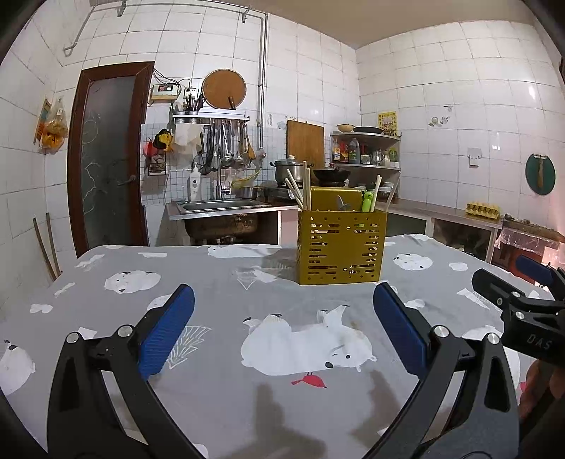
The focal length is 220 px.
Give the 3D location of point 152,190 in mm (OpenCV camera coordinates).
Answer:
(-933, -248, 1348)

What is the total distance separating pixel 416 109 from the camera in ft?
5.44

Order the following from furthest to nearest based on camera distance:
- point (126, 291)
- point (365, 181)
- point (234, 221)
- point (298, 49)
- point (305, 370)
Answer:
point (365, 181), point (298, 49), point (234, 221), point (126, 291), point (305, 370)

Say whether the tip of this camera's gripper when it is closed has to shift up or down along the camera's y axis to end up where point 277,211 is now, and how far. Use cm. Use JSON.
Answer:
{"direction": "up", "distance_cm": 11.1}

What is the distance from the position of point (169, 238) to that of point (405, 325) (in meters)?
1.67

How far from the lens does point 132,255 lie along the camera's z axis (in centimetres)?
43.5

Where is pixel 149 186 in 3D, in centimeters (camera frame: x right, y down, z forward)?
(-95.0, -27.2, 133.2)

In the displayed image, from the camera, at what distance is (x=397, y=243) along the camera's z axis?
1.865ft

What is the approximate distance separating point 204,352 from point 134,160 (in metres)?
1.54

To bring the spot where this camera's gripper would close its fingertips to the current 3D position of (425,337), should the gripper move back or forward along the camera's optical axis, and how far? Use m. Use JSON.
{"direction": "back", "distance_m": 0.071}

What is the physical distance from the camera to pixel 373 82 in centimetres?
201.2

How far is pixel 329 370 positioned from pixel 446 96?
2.32 metres

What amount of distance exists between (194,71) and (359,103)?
74.72 inches

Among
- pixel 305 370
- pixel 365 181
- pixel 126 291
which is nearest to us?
pixel 305 370

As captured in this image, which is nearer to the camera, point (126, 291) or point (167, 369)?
point (167, 369)

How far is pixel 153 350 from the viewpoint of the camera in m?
0.06

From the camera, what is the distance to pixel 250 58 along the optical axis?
148.0 centimetres

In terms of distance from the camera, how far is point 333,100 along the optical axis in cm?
202.9

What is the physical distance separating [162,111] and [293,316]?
5.316ft

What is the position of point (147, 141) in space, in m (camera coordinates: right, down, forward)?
(-0.956, -0.590, 1.248)

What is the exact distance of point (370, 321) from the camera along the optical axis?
25.3 cm

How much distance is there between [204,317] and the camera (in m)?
0.26

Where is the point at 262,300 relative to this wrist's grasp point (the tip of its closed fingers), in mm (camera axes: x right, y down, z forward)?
(-30, 79, 182)

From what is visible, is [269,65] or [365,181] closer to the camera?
[269,65]

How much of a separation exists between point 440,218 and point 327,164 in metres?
1.24

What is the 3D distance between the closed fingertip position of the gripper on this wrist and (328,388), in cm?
12.6

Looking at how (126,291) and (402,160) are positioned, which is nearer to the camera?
(126,291)
